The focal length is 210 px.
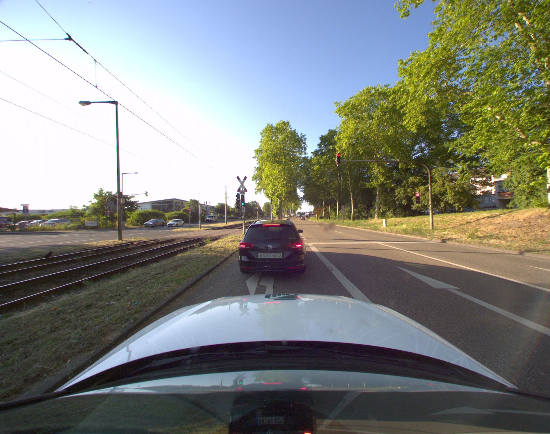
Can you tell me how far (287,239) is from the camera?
15.8 feet

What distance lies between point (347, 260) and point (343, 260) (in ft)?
0.69

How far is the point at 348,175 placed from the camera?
40.9 meters

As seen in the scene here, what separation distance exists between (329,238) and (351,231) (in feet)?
24.9

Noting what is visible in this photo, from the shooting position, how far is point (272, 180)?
40.4 meters

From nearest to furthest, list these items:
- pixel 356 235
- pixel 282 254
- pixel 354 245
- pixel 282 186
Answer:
pixel 282 254 → pixel 354 245 → pixel 356 235 → pixel 282 186

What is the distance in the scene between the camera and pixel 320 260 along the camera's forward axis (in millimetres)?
7024

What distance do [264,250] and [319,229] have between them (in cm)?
1911

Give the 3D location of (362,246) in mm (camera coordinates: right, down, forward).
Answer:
(4110, 1474, 10122)

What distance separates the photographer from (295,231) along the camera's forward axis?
5092 millimetres

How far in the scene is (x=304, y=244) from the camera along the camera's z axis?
5387 mm

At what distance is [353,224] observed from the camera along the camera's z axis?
28.6m

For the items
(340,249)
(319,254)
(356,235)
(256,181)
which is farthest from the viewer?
(256,181)

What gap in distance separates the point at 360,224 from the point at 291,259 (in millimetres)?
24560

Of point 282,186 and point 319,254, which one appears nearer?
point 319,254

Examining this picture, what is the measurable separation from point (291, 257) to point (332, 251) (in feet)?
14.7

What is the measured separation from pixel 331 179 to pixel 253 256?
54433 mm

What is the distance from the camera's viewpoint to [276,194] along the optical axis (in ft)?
125

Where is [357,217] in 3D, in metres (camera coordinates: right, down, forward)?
(21.02, 0.45, 54.68)

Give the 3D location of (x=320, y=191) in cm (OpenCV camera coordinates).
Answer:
(1293, -745, 6310)

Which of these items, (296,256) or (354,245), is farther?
(354,245)

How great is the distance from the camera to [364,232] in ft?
62.4

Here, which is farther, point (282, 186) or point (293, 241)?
point (282, 186)
